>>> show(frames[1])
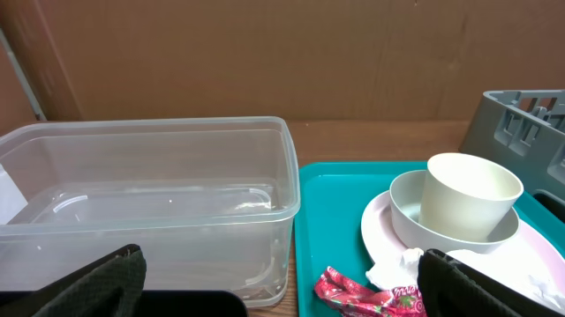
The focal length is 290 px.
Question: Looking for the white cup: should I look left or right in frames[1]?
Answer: right

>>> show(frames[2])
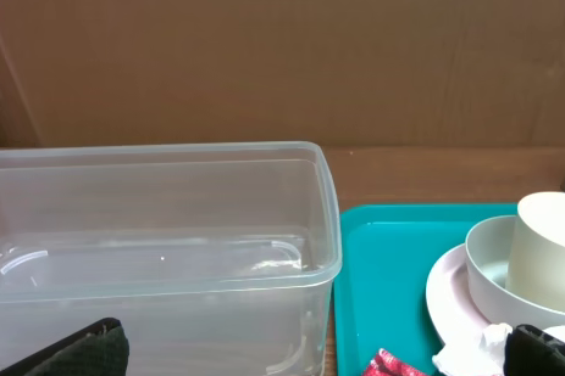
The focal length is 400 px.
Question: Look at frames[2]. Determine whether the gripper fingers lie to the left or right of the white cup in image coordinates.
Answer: left

